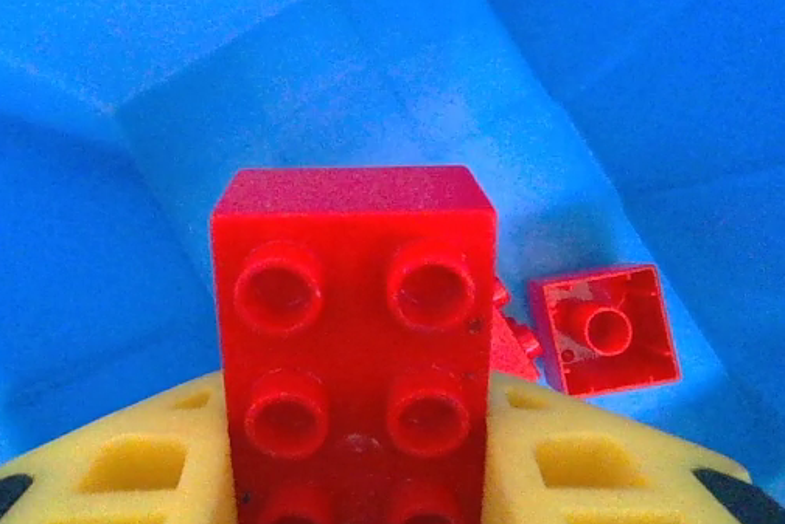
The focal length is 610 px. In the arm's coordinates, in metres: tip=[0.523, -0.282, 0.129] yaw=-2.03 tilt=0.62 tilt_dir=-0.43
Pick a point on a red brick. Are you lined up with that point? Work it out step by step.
Red brick: at (355, 330)
Where the gripper would land if it went straight down: (358, 407)
Gap right in the picture ~ 0.001 m
Gap up in the picture ~ 0.015 m
Picture right, in the arm's axes = (cos(yaw), sin(yaw)) = (cos(-2.03), sin(-2.03)) = (-0.443, -0.896)
Picture up, in the arm's axes = (-sin(yaw), cos(yaw)) = (0.896, -0.443)
Move = gap right * picture right + gap up * picture up = 0.001 * (-0.443, -0.896) + 0.015 * (0.896, -0.443) = (0.013, -0.008) m
Target = tip + move = (0.523, -0.282) + (0.013, -0.008) = (0.536, -0.290) m
Distance to move = sqrt(0.013**2 + (-0.008)**2) = 0.015 m
Lined up (within 0.02 m)? 0.015 < 0.02, so yes
